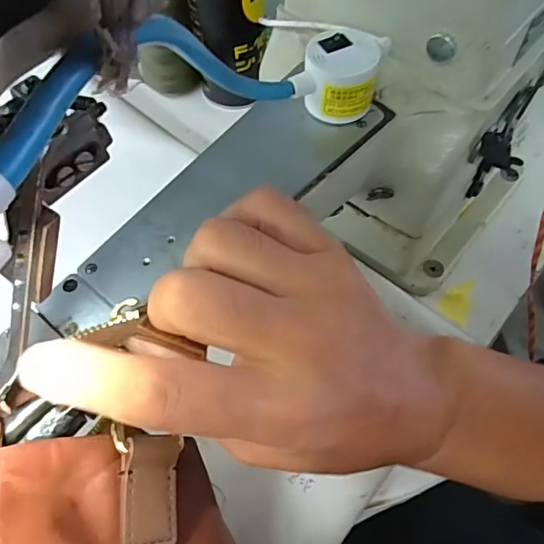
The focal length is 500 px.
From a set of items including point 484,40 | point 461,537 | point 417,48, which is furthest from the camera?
point 461,537

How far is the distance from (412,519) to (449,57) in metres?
0.38

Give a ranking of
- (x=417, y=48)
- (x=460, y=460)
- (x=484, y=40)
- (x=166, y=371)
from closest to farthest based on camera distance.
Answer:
(x=166, y=371) → (x=460, y=460) → (x=484, y=40) → (x=417, y=48)

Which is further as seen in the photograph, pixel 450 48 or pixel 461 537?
pixel 461 537

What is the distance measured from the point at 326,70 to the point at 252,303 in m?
0.14

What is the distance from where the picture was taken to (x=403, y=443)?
0.19m

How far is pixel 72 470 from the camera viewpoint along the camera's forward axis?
0.17 m

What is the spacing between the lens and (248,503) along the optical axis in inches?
11.44

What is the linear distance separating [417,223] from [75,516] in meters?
0.25

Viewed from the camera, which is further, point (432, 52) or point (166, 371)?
point (432, 52)

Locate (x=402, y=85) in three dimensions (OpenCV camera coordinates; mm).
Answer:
(72, -102, 273)

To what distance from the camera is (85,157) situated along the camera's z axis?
175 millimetres

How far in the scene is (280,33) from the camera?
30.9 cm

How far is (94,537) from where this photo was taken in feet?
0.55

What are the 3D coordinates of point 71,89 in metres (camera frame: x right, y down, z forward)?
(-0.047, -0.042, 0.115)

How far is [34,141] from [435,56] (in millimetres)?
218

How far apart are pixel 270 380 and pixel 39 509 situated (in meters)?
0.09

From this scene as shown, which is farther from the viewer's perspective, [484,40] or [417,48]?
[417,48]

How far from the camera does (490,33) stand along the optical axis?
0.772ft

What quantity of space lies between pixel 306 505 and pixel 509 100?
26.3 centimetres

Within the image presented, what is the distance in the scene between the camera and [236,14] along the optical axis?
0.41 metres

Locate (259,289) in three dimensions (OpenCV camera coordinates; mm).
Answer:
(-4, 6, 164)

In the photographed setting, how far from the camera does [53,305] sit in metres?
0.21
